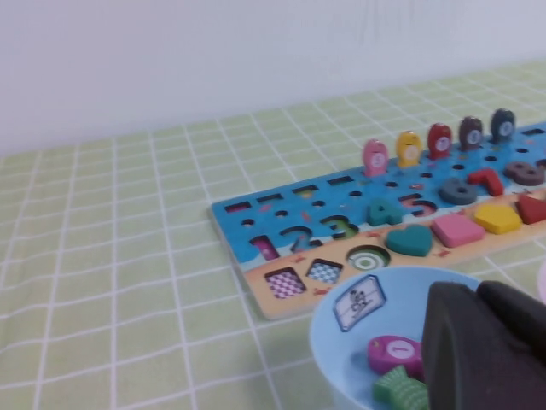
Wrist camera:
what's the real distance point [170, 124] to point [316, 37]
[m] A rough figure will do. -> Close to 0.24 m.
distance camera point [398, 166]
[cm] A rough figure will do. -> It's about 54 cm away.
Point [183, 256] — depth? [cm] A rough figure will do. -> Point [183, 256] sits about 44 cm away.
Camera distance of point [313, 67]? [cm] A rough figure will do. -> Estimated at 74 cm.
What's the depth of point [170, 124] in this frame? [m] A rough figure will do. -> Close to 0.72 m.
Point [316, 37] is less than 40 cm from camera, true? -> no
